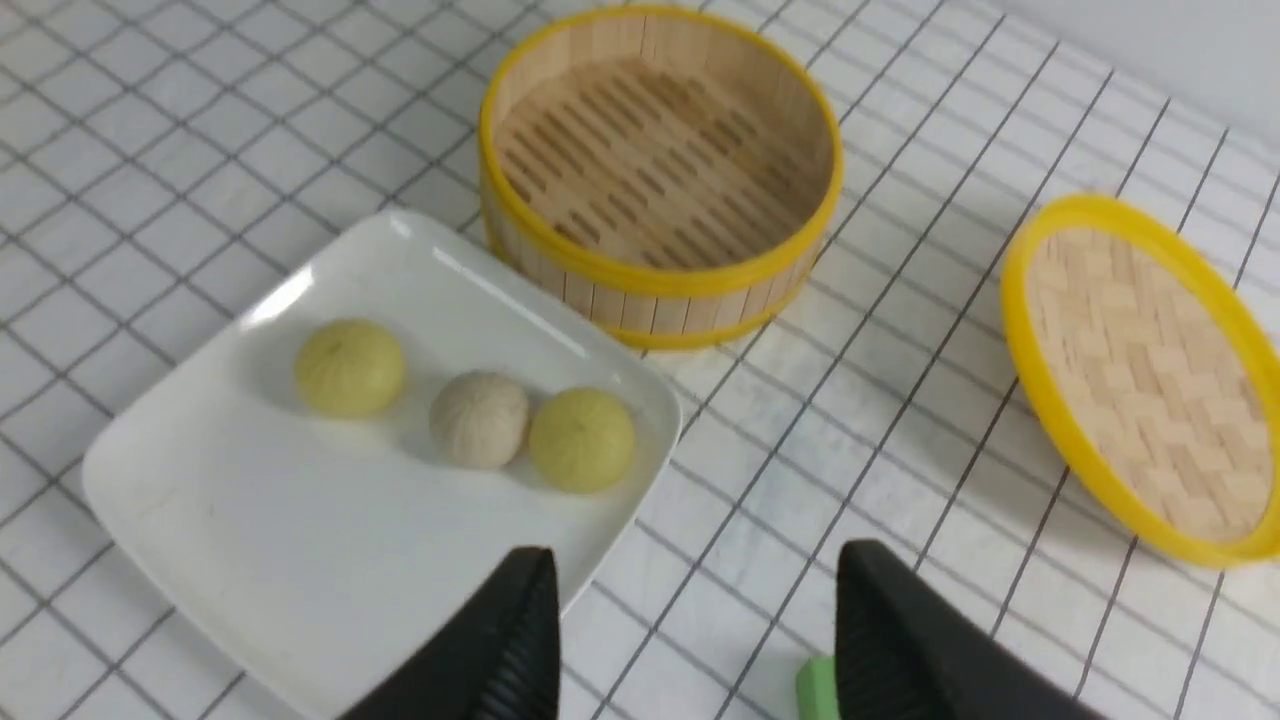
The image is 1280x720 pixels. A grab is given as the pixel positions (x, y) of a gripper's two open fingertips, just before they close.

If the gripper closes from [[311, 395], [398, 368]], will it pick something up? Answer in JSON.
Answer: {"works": false, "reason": "too_narrow"}

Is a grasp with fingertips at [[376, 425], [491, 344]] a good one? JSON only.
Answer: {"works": false, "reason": "slips"}

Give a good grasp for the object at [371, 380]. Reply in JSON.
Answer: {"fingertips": [[283, 404], [424, 360]]}

